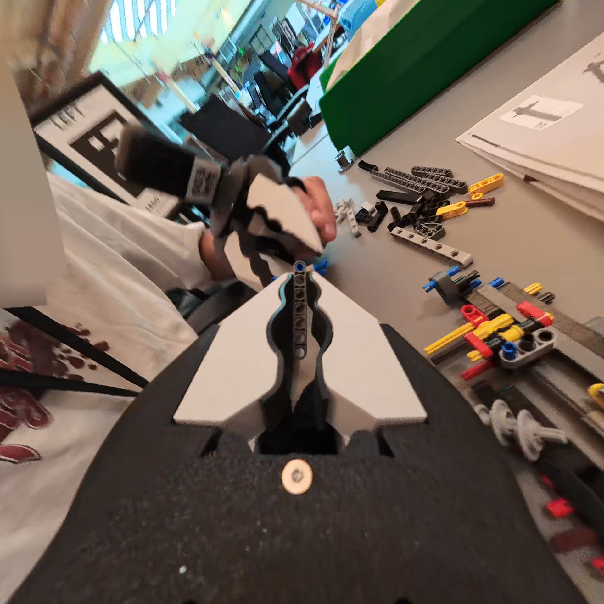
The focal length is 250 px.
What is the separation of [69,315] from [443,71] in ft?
1.76

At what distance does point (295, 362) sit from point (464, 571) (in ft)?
0.69

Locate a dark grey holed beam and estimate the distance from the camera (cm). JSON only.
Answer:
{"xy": [299, 313], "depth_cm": 14.4}

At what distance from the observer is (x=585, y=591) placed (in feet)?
0.28

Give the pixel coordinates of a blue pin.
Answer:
(298, 267)

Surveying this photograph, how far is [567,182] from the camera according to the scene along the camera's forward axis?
0.15m

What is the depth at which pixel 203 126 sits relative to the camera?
3.895ft

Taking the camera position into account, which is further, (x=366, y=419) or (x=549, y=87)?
(x=549, y=87)

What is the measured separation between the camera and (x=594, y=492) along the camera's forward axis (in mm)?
92

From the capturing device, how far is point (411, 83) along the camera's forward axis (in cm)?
34.1

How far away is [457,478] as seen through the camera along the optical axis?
0.173 ft

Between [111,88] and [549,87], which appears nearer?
[549,87]

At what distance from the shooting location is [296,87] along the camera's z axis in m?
2.59

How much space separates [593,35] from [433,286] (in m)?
0.29

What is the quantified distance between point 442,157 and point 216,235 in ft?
0.83

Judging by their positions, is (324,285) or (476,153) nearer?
(324,285)

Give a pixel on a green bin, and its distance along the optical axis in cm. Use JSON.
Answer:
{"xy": [408, 65], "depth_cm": 32.6}

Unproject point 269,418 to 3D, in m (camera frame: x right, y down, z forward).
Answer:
(-0.009, 0.034, 0.073)

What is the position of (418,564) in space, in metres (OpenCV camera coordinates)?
(0.018, 0.041, 0.039)

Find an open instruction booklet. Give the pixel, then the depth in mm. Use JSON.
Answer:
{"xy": [555, 114], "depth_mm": 201}

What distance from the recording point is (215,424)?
0.06 metres
